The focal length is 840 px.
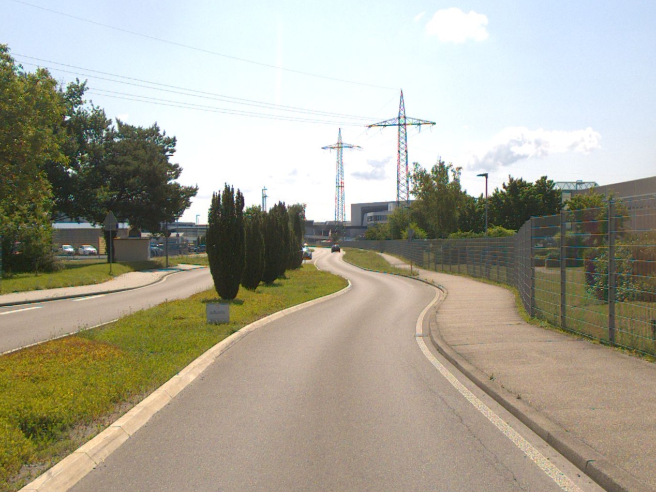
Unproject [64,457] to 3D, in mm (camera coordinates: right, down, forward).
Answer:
(-1924, 1472, 6116)

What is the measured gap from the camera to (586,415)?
7312 mm

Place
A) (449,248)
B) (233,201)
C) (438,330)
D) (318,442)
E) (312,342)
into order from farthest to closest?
(449,248)
(233,201)
(438,330)
(312,342)
(318,442)

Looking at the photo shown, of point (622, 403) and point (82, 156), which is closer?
point (622, 403)

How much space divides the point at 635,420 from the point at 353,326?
1139 cm

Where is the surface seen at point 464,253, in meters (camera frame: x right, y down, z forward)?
(7.91, 0.39, 48.21)

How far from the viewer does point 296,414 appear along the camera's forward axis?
801 cm

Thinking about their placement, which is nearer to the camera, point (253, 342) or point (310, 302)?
point (253, 342)

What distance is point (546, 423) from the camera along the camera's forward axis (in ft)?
23.4

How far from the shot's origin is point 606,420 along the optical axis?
702cm

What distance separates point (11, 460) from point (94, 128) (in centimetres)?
5615

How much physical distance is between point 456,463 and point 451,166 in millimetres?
69657

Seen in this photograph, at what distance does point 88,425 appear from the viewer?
23.3 feet

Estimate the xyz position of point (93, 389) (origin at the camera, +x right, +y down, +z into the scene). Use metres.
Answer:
(-2.31, 1.35, 8.26)

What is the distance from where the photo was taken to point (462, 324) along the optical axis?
1663cm

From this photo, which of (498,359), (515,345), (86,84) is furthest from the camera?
(86,84)

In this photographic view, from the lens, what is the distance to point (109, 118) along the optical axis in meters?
60.7

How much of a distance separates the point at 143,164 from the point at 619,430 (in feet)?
189

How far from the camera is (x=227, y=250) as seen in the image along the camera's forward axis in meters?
24.6

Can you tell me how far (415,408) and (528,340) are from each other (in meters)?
5.53

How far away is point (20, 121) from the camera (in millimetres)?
38691

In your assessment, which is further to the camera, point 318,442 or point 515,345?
point 515,345

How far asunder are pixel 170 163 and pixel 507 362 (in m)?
57.8
